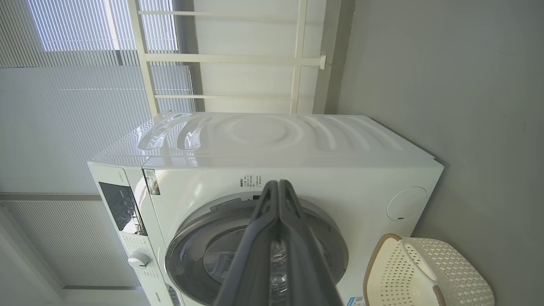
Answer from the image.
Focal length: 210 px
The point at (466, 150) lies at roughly 42.6 cm from the camera.
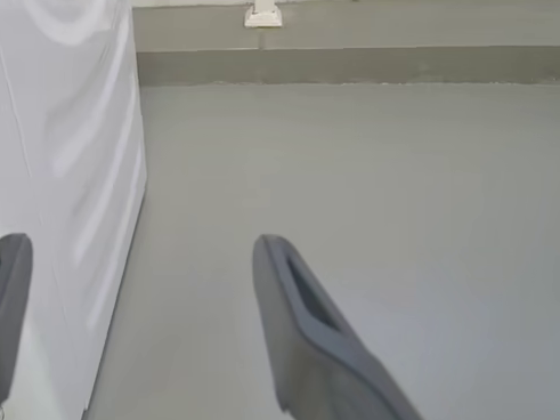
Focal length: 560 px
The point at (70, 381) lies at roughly 42.8 cm from the camera.
